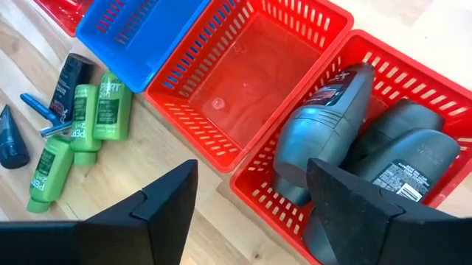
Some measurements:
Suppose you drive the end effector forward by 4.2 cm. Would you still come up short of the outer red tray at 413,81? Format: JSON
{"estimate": true}
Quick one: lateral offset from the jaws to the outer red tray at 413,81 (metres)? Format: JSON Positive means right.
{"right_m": 0.118}
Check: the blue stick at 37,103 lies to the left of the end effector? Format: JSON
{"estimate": true}
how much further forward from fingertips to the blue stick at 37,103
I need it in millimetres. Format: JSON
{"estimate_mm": 225}
